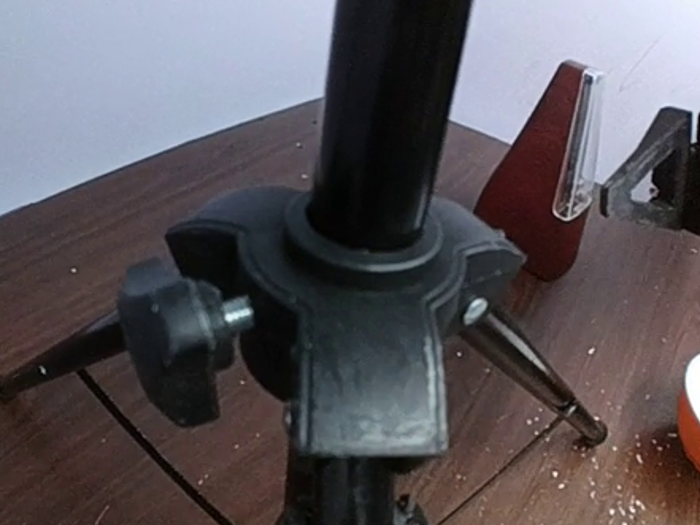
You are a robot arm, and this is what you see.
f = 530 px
Query: For this photo, is the point at [124, 376] or the point at [289, 137] closer to the camera?
A. the point at [124, 376]
B. the point at [289, 137]
Result: A
Query: The point at [683, 95] or the point at [108, 11]: which one is nearer the camera?
A. the point at [108, 11]
B. the point at [683, 95]
Result: A
Query: Not the pixel distance, the real one: how far is the point at [289, 137] from the point at [683, 95]?
A. 559 millimeters
B. 383 millimeters
Result: A
Query: Who is nearer to the camera, the point at [411, 292] or the point at [13, 213]?
A. the point at [13, 213]
B. the point at [411, 292]
Result: B
Query: Is the point at [170, 451] in excess of 700 millimeters from the lens?
A. Yes
B. No
Result: B
